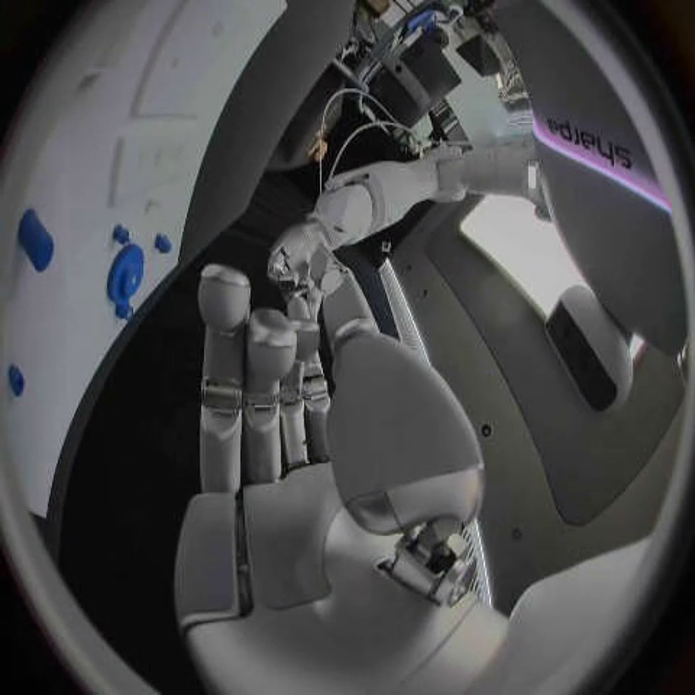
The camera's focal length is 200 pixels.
**Which of the spot at (372,177) or the spot at (277,164) is the shorter distance from the camera? Answer in JSON.**
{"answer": "spot at (372,177)"}

**distance the spot at (183,397) and the spot at (277,164)
Answer in centimetres. Answer in JSON.**
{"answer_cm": 127.6}

**Does the spot at (213,178) fall at a range of less than 10 centimetres from the camera? Answer in JSON.**
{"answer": false}

**Let me know the depth of the spot at (183,397). Answer in centimetres. Answer in JSON.**
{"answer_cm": 50.2}

**Based on this photo, what's the distance between the spot at (213,178) and the spot at (258,261) in centimetres? Answer in JSON.**
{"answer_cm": 90.7}

